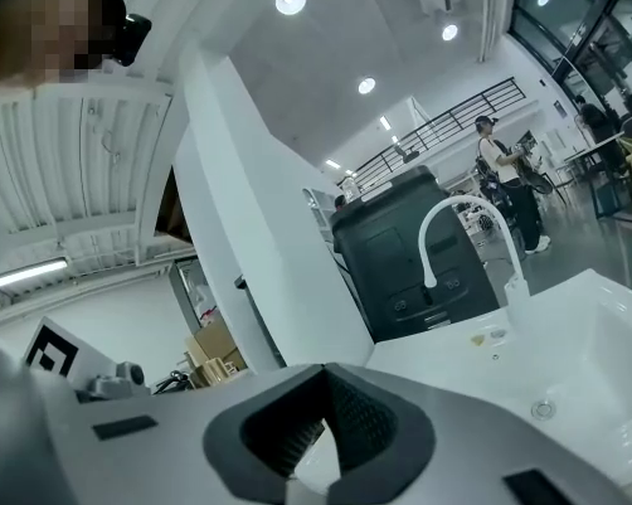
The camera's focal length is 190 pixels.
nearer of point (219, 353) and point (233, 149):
point (233, 149)
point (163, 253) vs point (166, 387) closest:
point (166, 387)
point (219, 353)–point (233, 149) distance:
1.31 metres
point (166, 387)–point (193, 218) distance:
1.32 metres
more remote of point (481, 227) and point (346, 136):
point (346, 136)
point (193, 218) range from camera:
1.40 metres
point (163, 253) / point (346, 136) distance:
5.86 metres
